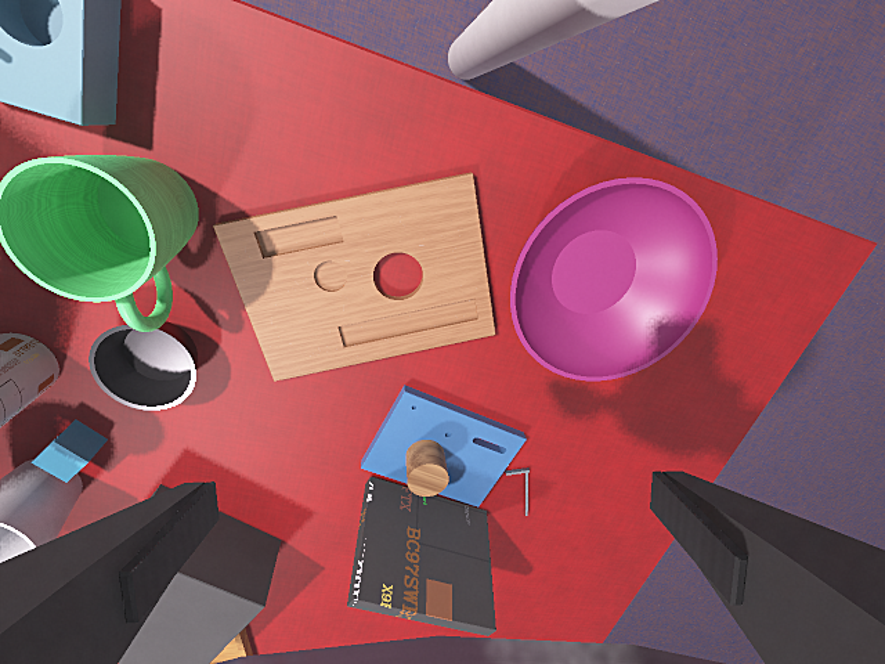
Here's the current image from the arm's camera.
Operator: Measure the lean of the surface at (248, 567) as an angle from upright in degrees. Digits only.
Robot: 0
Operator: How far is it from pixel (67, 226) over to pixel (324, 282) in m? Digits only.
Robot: 0.166
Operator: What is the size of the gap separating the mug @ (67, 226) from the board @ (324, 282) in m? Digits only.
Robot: 0.011
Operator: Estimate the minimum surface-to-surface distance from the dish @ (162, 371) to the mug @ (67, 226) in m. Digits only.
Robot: 0.017
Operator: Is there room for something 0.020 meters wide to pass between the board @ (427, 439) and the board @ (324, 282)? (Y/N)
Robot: Y.
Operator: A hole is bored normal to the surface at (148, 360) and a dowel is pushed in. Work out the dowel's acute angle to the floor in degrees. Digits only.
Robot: 90
